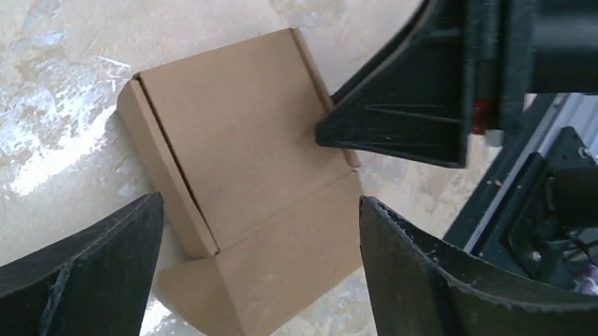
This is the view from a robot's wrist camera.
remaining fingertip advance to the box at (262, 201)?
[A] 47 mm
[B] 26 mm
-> A
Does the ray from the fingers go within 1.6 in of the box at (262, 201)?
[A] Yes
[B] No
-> B
